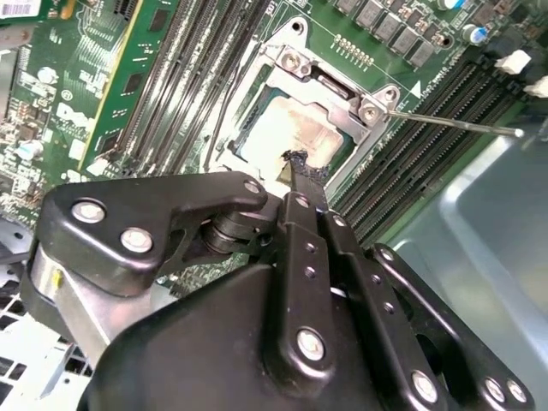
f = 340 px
Which is closer to where the photo was taken from, the thin locking lever at (454, 123) or the spot at pixel (122, 271)? the spot at pixel (122, 271)
What distance is the spot at pixel (112, 188) from the camera at? Report lengths in mm. about 80 mm
What distance is there between the spot at pixel (221, 228) and the thin locking lever at (454, 123)? Report lengths in mm. about 94 mm
